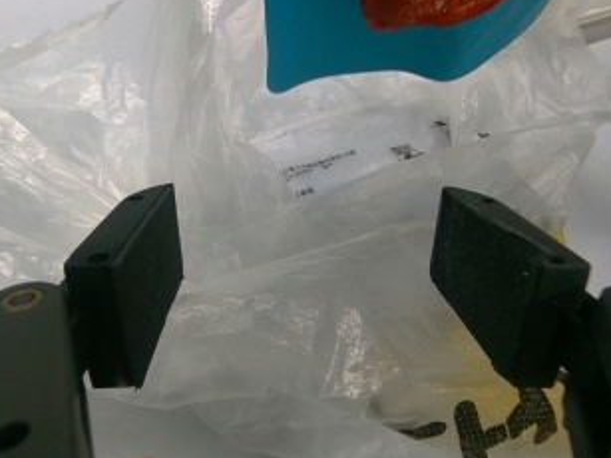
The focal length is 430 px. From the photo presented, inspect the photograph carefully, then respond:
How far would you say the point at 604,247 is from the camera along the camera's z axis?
9.67 inches

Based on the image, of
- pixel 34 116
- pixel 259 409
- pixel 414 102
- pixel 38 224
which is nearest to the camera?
pixel 259 409

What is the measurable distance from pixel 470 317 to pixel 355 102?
21.6 cm

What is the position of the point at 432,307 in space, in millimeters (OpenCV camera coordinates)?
(53, 33, 185)

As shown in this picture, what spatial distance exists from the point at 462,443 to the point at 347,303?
0.065 m

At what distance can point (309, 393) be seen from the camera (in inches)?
6.20

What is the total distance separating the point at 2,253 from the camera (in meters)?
0.166

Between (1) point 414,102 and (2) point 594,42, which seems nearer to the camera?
(1) point 414,102

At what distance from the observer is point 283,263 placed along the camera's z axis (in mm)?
188

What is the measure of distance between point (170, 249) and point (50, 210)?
0.382 ft

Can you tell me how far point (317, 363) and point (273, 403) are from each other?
0.023 metres

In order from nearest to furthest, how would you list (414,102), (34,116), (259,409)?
(259,409), (34,116), (414,102)

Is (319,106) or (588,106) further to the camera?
(588,106)

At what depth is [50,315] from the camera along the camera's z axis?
0.064 m

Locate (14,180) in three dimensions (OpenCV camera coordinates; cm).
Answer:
(-13.1, -2.2, 18.6)

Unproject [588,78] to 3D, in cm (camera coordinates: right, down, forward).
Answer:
(23.0, -12.3, 36.5)

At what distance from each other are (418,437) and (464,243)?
0.094 m

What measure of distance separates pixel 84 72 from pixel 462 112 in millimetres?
243

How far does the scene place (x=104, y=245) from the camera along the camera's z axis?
0.076m

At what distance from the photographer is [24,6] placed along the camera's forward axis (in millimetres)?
260

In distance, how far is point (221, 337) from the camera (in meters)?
0.163

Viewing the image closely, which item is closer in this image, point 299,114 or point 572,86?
point 299,114

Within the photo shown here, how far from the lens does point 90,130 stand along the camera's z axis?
21.4 cm
